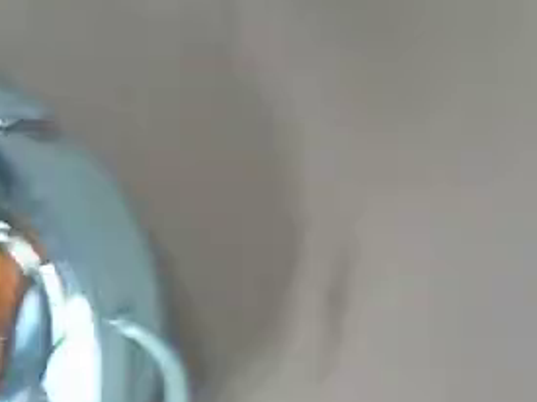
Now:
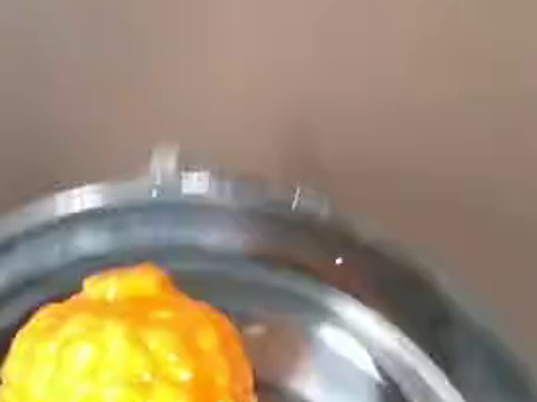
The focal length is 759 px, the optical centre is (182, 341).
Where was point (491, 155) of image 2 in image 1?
[217, 76]
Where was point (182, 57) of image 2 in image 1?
out of view
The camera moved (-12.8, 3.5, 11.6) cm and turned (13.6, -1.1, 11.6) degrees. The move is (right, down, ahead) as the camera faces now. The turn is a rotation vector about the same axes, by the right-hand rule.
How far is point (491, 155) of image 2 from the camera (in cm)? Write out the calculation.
In image 1: (217, 76)
Lens distortion: small
Without the rotation = (217, 76) rotated by (-13.6, 1.1, -11.6) degrees = (196, 262)
Shift in x = 196 - 491 = -295 px
Pixels from centre = 196 - 182 = 14 px
Depth = (focal length * move right - pixels from centre * move ahead) / shift = (759 * (-12.8) - 14 * 11.6) / (-295) = (-9715.2 - 162.4) / (-295) = -9877.6 / (-295) = 33.5 cm
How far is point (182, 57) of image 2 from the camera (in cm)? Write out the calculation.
In image 1: out of view, so can't triangulate
Depth ≈ 36.1 cm
